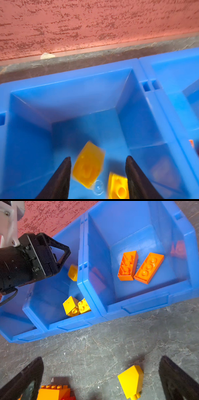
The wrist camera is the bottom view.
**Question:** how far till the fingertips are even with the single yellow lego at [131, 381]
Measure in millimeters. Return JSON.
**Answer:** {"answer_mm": 39}

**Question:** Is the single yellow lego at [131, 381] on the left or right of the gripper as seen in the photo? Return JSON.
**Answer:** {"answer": "right"}

